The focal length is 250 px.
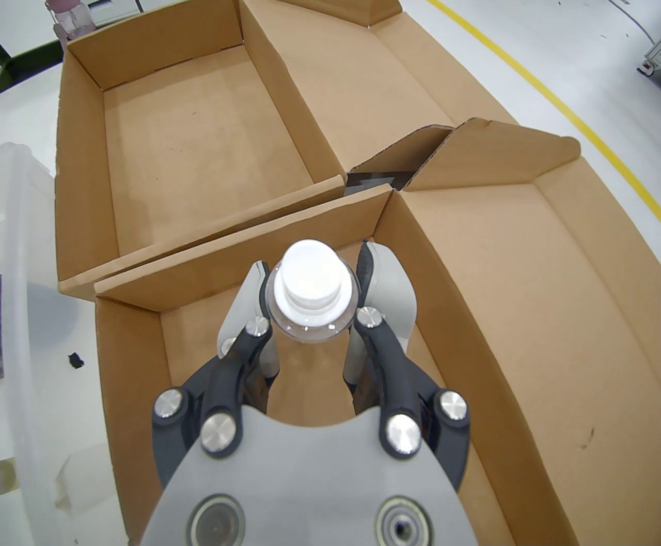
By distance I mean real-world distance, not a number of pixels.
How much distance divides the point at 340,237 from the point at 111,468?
0.849 ft

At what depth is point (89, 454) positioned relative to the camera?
0.18m

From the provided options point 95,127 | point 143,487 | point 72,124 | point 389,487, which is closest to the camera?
point 389,487

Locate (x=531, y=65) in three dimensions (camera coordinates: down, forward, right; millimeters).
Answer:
(-1169, 1322, 1248)

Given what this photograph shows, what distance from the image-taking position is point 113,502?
0.557ft

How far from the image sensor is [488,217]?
195mm

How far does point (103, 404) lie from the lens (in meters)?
0.13

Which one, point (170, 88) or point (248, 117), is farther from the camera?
point (170, 88)

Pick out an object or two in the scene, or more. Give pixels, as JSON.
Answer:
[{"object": "white stepped plug", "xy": [310, 290]}]

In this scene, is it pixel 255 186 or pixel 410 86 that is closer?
pixel 255 186

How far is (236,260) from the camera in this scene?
181mm

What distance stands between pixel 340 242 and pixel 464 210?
0.10 meters

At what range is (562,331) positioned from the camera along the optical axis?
0.17 m

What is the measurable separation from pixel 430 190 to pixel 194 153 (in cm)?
24.8

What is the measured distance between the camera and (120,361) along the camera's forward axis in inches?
6.00

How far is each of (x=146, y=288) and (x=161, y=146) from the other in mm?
195

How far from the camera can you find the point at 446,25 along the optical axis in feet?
4.70

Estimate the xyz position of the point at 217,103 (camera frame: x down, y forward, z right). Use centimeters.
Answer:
(-19.4, 29.5, -12.8)
